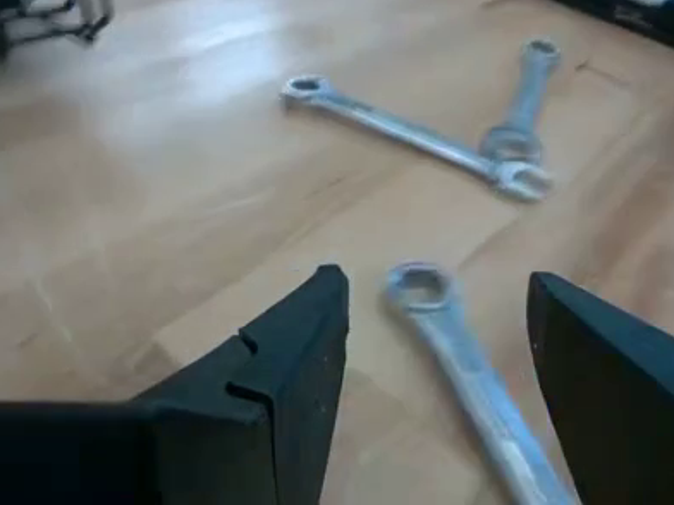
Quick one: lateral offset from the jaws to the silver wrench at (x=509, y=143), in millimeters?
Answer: About 47 mm to the right, I think.
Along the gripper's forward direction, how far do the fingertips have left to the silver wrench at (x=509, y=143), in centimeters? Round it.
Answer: The silver wrench at (x=509, y=143): 16 cm.
